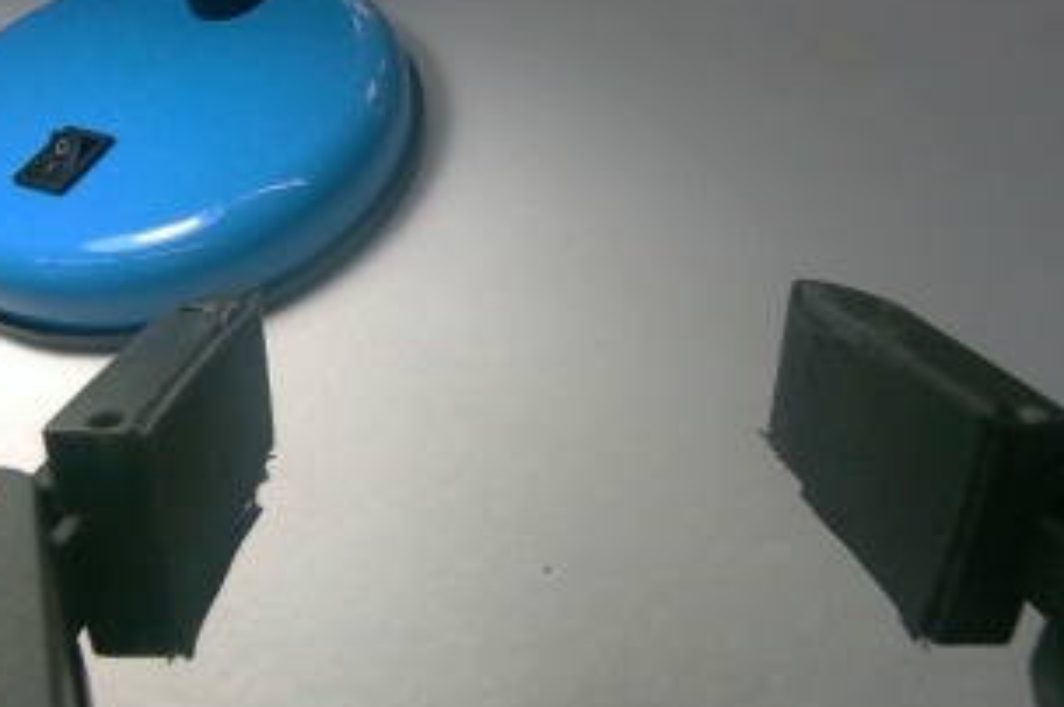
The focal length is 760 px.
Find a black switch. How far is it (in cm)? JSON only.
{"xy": [64, 159], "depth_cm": 18.5}
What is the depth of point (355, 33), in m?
0.207
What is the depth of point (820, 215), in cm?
18.6
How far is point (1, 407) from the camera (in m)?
0.176
